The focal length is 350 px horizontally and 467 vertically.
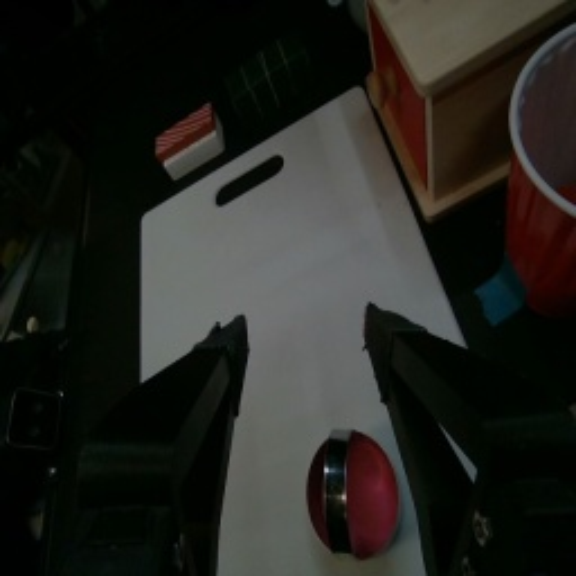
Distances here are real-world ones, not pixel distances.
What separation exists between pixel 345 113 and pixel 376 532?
0.29 m

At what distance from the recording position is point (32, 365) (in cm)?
36.3

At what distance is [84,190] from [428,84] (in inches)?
19.23

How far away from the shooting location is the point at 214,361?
0.10m

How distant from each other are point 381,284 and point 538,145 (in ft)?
0.40

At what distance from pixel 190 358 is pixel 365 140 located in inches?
11.21

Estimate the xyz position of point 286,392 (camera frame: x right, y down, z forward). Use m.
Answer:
(0.001, 0.061, 0.276)

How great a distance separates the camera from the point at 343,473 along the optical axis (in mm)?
180

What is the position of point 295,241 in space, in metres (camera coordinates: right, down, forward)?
(0.009, -0.033, 0.327)

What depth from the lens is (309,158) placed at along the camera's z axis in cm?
35.9

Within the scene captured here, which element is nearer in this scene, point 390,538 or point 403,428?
point 403,428

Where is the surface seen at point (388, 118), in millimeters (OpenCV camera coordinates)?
(94, -118, 323)

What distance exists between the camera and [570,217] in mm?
151

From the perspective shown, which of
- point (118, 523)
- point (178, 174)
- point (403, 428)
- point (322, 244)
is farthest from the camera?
point (178, 174)

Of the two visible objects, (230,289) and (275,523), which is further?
(230,289)

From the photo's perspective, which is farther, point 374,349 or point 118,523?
point 374,349

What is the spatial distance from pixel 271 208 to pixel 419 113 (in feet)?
0.53

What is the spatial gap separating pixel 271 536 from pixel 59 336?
0.30 metres

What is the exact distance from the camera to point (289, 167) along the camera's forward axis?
366mm

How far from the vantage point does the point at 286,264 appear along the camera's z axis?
0.32m

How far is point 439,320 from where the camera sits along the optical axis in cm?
25.2

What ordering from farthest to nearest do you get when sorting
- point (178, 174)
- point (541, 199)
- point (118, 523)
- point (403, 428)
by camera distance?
point (178, 174), point (541, 199), point (403, 428), point (118, 523)

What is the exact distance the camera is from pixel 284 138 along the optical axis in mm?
385
